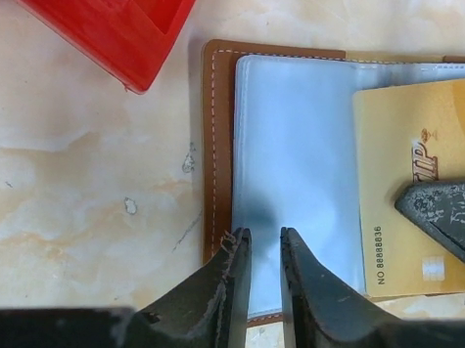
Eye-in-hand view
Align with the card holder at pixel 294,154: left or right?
Right!
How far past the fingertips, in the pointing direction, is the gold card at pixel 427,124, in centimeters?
The gold card at pixel 427,124: 3.9 centimeters.
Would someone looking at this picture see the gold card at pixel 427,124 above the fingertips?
Yes.
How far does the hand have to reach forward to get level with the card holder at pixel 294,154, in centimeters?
Roughly 2.7 centimeters.
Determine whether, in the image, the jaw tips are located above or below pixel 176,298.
The jaw tips appear above pixel 176,298 in the image.
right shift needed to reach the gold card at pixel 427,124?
yes
